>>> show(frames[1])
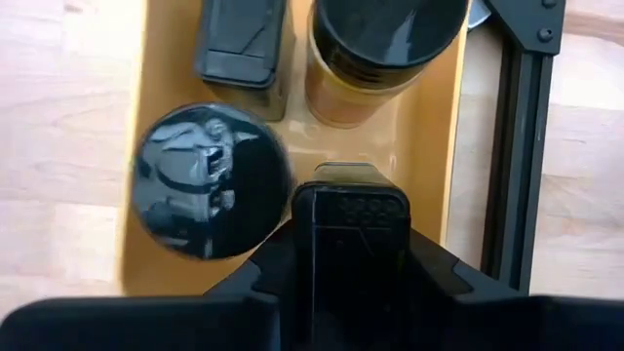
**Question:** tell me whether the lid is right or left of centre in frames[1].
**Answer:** Left.

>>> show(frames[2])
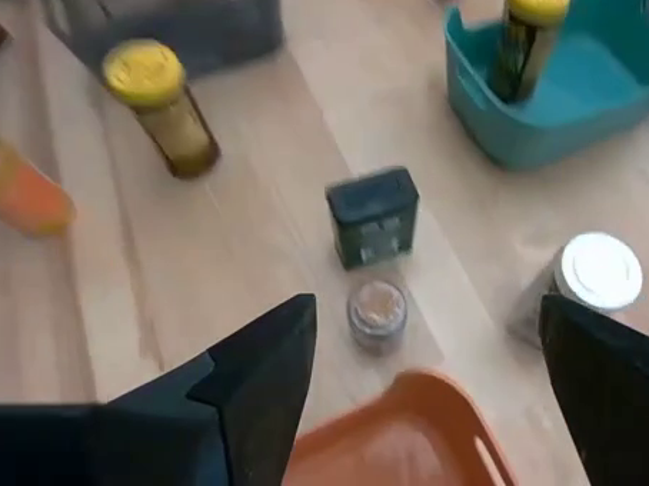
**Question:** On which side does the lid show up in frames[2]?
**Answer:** Left.

